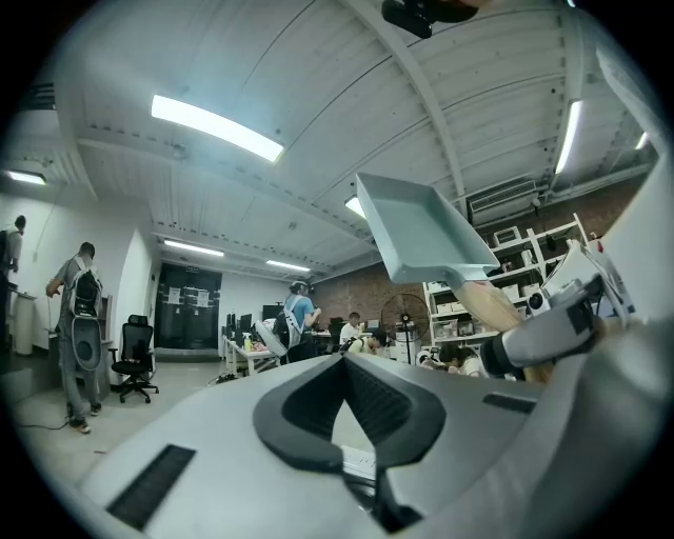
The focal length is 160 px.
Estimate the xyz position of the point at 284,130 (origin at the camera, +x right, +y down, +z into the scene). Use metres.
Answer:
(-0.519, -1.369, 1.182)

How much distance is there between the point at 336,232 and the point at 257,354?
2531 mm

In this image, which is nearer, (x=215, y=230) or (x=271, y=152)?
(x=271, y=152)

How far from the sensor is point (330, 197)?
220.7 cm

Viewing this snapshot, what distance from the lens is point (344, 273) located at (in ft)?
15.100

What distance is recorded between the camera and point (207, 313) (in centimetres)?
363.5

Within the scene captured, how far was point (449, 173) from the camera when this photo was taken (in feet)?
5.676

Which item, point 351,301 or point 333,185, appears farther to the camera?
point 351,301

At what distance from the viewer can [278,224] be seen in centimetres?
275.2

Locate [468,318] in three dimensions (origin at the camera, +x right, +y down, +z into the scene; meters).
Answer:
(2.239, 0.804, 2.264)

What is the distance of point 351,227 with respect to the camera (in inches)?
116.59

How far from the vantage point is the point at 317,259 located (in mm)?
4516

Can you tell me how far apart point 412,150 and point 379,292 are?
3.074 m

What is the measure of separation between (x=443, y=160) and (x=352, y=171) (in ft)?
3.900

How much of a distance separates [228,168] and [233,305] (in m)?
3.856

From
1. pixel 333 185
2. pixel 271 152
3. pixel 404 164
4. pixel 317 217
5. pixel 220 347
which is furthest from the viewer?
pixel 220 347

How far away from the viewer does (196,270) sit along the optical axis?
363.7 centimetres
